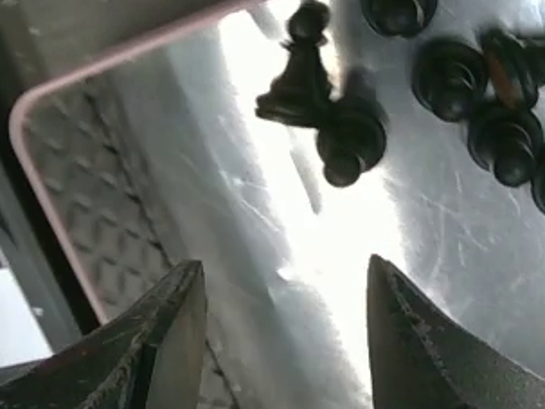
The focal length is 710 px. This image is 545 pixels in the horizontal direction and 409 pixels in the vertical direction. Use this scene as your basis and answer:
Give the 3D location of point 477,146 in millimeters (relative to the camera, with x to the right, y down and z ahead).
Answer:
(58, -16, 195)

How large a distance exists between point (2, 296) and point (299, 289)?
98mm

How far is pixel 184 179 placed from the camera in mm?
229

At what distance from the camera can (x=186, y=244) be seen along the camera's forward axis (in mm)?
238

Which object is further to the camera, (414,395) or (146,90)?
(146,90)

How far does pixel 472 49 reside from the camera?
18.8cm

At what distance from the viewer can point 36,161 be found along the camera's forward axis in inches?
7.34

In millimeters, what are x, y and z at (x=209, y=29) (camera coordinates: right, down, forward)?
(-19, -52, 208)

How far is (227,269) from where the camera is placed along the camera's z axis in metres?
0.239

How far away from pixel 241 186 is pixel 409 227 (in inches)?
2.14

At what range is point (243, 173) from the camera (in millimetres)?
224

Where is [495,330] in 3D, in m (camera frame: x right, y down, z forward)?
(0.073, 0.041, 0.228)

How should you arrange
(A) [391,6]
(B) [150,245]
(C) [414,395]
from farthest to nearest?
(B) [150,245] > (A) [391,6] > (C) [414,395]

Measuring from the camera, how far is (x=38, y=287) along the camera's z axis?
23.4 cm

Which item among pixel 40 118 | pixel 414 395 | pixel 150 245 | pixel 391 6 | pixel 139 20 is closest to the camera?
pixel 414 395

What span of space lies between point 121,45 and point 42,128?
0.040m

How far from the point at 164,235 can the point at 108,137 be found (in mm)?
37

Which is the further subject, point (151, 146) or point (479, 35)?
point (151, 146)

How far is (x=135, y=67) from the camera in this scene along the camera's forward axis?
0.216 meters

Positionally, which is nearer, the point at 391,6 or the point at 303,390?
the point at 391,6

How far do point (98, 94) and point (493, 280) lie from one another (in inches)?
5.41

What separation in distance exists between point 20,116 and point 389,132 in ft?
0.337

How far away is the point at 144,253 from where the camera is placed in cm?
23.0
